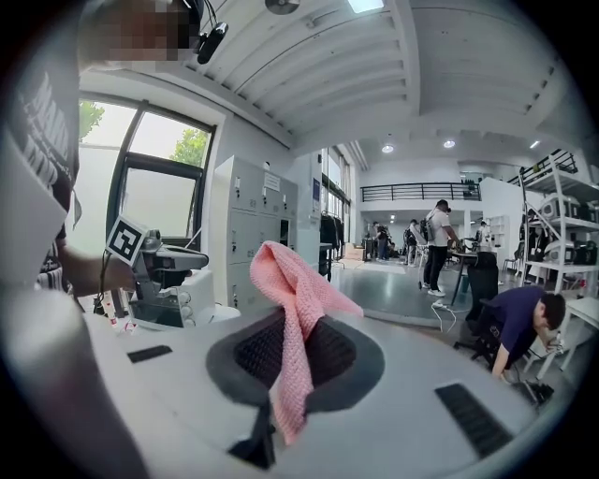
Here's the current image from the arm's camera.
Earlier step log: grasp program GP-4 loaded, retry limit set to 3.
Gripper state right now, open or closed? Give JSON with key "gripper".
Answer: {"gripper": "closed"}
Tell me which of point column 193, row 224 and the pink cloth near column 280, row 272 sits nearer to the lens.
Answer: pink cloth near column 280, row 272
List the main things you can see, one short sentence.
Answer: A pink cloth, gripper jaws, grey lockers, a window, metal shelving, a black office chair and several people are in view.
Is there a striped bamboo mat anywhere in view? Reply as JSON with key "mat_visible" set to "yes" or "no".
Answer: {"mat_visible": "no"}
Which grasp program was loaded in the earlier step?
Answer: Grasp program GP-4
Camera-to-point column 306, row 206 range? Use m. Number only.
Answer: 2.68
